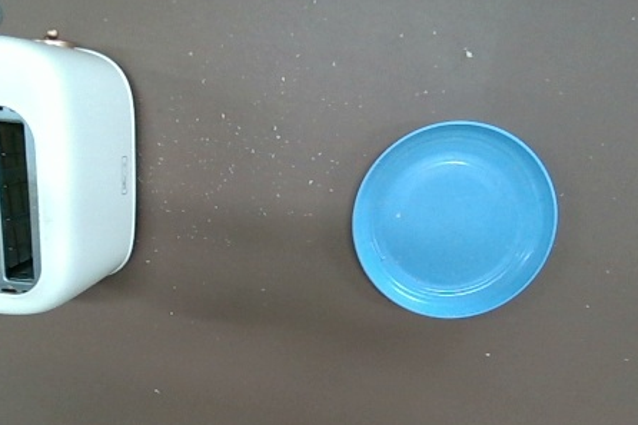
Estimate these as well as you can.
**Judging by the image, how wide do you think the blue plate at pixel (457,203) is?**
Around 7.7 inches across.

**Tell me the distance from the viewpoint to the blue plate at pixel (457,203).**
Roughly 21.9 inches.

